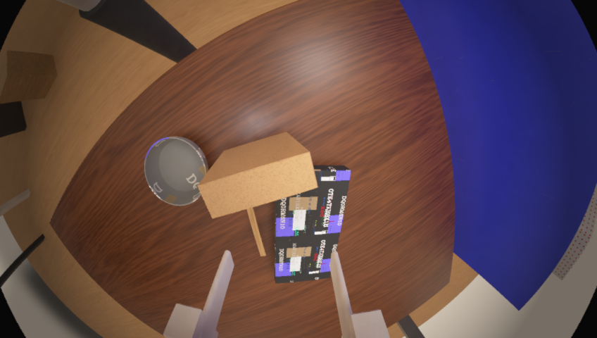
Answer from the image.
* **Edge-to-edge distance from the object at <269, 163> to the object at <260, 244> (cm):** 3.1
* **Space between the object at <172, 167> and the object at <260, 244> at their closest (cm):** 5.0
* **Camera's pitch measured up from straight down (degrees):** 20
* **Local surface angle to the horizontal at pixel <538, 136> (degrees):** 90
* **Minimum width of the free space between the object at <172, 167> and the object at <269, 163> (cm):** 2.1
